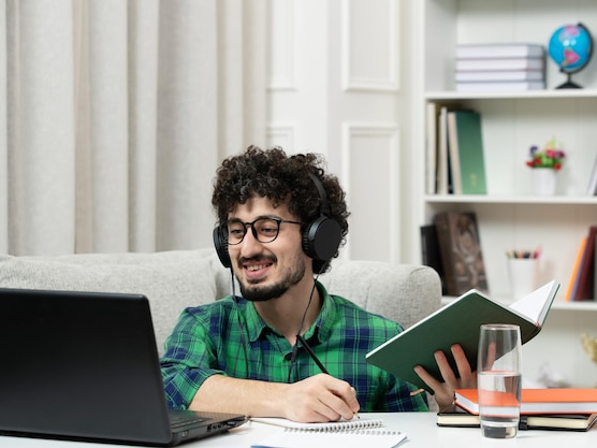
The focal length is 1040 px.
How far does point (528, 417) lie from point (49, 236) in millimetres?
1473

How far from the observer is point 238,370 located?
1.89 m

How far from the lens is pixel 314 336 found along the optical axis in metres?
1.89

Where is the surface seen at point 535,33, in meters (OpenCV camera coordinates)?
(0.84, -0.68, 3.69)

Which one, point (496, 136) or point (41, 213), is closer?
point (41, 213)

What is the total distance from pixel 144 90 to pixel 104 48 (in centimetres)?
19

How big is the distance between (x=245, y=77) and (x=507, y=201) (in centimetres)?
97

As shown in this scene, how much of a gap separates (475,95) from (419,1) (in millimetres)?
380

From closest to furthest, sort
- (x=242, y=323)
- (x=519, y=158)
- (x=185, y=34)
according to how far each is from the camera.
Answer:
(x=242, y=323) < (x=185, y=34) < (x=519, y=158)

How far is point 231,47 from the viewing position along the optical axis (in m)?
3.28

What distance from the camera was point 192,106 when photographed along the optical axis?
3104mm

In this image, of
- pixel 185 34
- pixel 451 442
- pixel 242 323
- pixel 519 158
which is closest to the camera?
pixel 451 442

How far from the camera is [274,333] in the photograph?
1882 mm

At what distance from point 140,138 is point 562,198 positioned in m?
1.43

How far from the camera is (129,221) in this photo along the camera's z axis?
2.92m

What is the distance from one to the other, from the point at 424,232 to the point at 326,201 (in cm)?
174

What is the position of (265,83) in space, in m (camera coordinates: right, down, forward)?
(-0.11, -0.47, 3.46)

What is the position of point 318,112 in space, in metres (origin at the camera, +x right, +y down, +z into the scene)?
(0.07, -0.37, 3.40)

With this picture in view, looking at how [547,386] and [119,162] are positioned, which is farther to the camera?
[547,386]

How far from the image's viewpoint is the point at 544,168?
3545mm

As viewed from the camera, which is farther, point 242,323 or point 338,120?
point 338,120

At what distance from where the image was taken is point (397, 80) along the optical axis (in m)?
3.61

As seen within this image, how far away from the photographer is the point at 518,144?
3.75 meters
